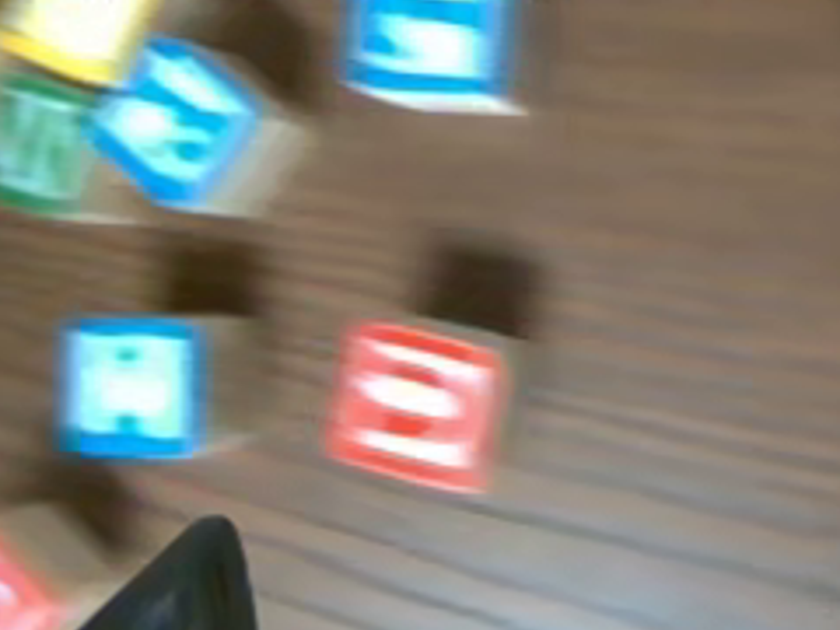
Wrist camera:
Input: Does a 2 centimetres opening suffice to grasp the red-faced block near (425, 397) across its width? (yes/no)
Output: no
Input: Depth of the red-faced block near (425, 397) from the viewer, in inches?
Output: 9.3
